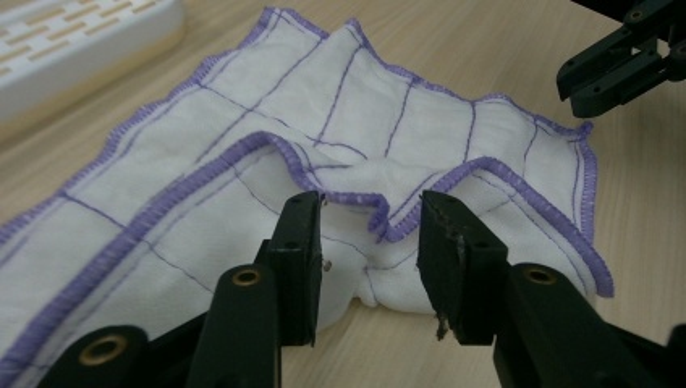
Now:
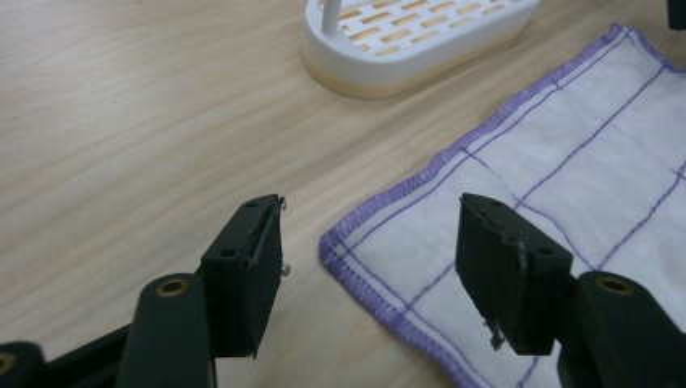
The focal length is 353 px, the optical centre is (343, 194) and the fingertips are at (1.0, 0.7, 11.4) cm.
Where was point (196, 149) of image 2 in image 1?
out of view
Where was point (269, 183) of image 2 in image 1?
out of view
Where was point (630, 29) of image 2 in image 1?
[282, 10]
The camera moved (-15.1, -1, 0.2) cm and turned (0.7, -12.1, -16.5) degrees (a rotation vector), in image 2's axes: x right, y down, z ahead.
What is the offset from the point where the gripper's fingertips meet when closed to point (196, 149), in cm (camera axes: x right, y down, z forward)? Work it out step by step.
Same point in image 1: out of view, so can't triangulate
Depth ≈ 15.7 cm
Right of the camera = (x - centre x) * depth / focal length = (196 - 343) * 15.7 / 353 = -6.5 cm
Down from the camera = (y - centre y) * depth / focal length = (149 - 194) * 15.7 / 353 = -2.0 cm
From the fingertips = (right, down, depth) - fingertips = (-6.5, -2.0, 15.7) - (1.0, 0.7, 11.4) = (-7.5, -2.7, 4.3) cm
Between the fingers? no
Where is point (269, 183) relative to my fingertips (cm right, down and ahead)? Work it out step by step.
Same point in image 1: out of view, so can't triangulate
Depth ≈ 15.4 cm
Right of the camera = (x - centre x) * depth / focal length = (269 - 343) * 15.4 / 353 = -3.2 cm
Down from the camera = (y - centre y) * depth / focal length = (183 - 194) * 15.4 / 353 = -0.5 cm
From the fingertips = (right, down, depth) - fingertips = (-3.2, -0.5, 15.4) - (1.0, 0.7, 11.4) = (-4.2, -1.2, 4.0) cm
Between the fingers? no
